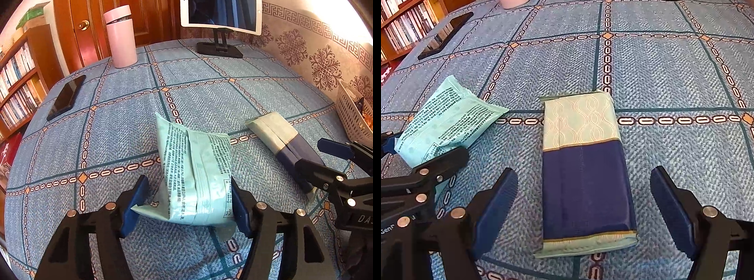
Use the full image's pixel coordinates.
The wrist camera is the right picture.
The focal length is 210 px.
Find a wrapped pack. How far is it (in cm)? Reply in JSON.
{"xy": [585, 175], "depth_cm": 12.2}
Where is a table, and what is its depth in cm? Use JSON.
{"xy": [688, 79], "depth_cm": 17.9}
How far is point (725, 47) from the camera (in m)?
0.205
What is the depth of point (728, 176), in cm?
11.7
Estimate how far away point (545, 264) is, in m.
0.102
